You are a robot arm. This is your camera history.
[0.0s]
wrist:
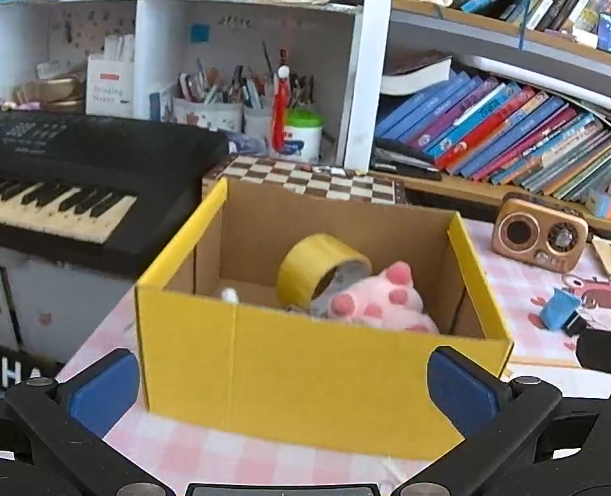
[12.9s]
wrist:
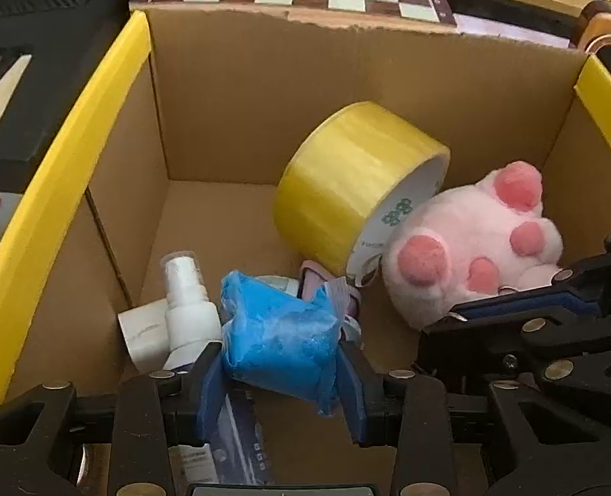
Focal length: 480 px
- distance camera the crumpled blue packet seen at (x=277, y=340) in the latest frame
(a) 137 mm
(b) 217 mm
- a
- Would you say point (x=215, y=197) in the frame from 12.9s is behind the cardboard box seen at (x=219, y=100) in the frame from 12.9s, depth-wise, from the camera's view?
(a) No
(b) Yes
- b
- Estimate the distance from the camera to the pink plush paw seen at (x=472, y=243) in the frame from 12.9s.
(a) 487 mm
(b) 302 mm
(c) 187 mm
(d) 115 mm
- c
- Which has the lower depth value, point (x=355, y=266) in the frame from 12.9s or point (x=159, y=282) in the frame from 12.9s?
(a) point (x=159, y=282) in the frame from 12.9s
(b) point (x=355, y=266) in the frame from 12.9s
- b
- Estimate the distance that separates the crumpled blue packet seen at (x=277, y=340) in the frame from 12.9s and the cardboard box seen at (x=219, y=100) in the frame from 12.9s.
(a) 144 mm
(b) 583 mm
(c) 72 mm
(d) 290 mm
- a
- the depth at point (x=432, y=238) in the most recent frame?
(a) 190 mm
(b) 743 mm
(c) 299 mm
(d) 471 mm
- a
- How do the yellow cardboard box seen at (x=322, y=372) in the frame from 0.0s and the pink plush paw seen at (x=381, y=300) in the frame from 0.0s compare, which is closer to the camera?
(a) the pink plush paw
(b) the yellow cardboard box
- b
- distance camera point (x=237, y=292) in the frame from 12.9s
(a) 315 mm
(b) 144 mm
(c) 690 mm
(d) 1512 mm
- b
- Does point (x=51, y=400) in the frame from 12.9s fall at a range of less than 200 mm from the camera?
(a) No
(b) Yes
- b
